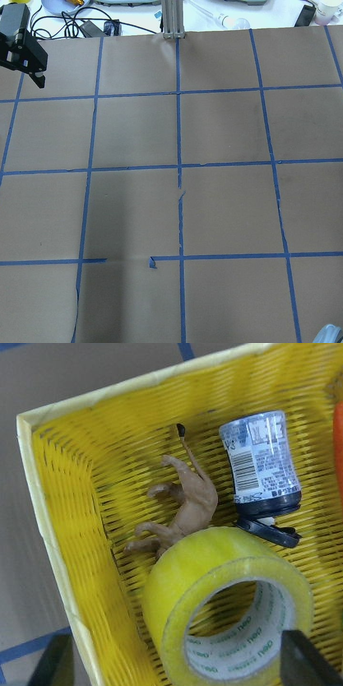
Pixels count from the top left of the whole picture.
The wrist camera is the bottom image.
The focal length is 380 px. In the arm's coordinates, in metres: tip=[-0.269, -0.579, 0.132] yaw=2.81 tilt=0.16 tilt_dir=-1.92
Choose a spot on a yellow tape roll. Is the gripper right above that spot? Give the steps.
Yellow tape roll: pixel (227, 612)
Spot straight below the gripper: (166, 606)
Error right in the picture ≈ 0.052 m
Error up in the picture ≈ -0.021 m
Picture right, in the arm's axes = (cos(yaw), sin(yaw)) = (cos(2.81), sin(2.81)) = (-0.946, 0.326)
Picture up, in the arm's axes = (-sin(yaw), cos(yaw)) = (-0.326, -0.946)
Move = error right · picture right + error up · picture up = 0.052 · (-0.946, 0.326) + (-0.021) · (-0.326, -0.946) = (-0.042, 0.037) m
Goal = tip + move = (-0.269, -0.579) + (-0.042, 0.037) = (-0.311, -0.542) m
Length of the move = √((-0.042)² + 0.037²) = 0.056 m
Lined up (within 0.02 m)? 0.056 ≥ 0.02, so no
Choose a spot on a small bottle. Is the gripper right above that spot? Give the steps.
Small bottle: pixel (260, 466)
Spot straight below the gripper: (166, 606)
Error right in the picture ≈ 0.070 m
Error up in the picture ≈ 0.090 m
Picture right, in the arm's axes = (cos(yaw), sin(yaw)) = (cos(2.81), sin(2.81)) = (-0.946, 0.326)
Picture up, in the arm's axes = (-sin(yaw), cos(yaw)) = (-0.326, -0.946)
Move = error right · picture right + error up · picture up = 0.070 · (-0.946, 0.326) + 0.090 · (-0.326, -0.946) = (-0.096, -0.062) m
Goal = tip + move = (-0.269, -0.579) + (-0.096, -0.062) = (-0.365, -0.641) m
Length of the move = √((-0.096)² + (-0.062)²) = 0.114 m
Lined up (within 0.02 m)? 0.114 ≥ 0.02, so no
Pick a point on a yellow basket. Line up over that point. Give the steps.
Yellow basket: pixel (45, 472)
Spot straight below the gripper: (166, 606)
Error right in the picture ≈ -0.079 m
Error up in the picture ≈ 0.087 m
Picture right, in the arm's axes = (cos(yaw), sin(yaw)) = (cos(2.81), sin(2.81)) = (-0.946, 0.326)
Picture up, in the arm's axes = (-sin(yaw), cos(yaw)) = (-0.326, -0.946)
Move = error right · picture right + error up · picture up = -0.079 · (-0.946, 0.326) + 0.087 · (-0.326, -0.946) = (0.046, -0.108) m
Goal = tip + move = (-0.269, -0.579) + (0.046, -0.108) = (-0.223, -0.687) m
Length of the move = √(0.046² + (-0.108)²) = 0.117 m
Lined up already (within 0.02 m)? 0.117 ≥ 0.02, so no
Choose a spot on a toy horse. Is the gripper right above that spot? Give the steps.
Toy horse: pixel (182, 506)
Spot straight below the gripper: (166, 606)
Error right in the picture ≈ 0.016 m
Error up in the picture ≈ 0.064 m
Picture right, in the arm's axes = (cos(yaw), sin(yaw)) = (cos(2.81), sin(2.81)) = (-0.946, 0.326)
Picture up, in the arm's axes = (-sin(yaw), cos(yaw)) = (-0.326, -0.946)
Move = error right · picture right + error up · picture up = 0.016 · (-0.946, 0.326) + 0.064 · (-0.326, -0.946) = (-0.036, -0.055) m
Goal = tip + move = (-0.269, -0.579) + (-0.036, -0.055) = (-0.305, -0.634) m
Length of the move = √((-0.036)² + (-0.055)²) = 0.066 m
Lined up (within 0.02 m)? 0.066 ≥ 0.02, so no
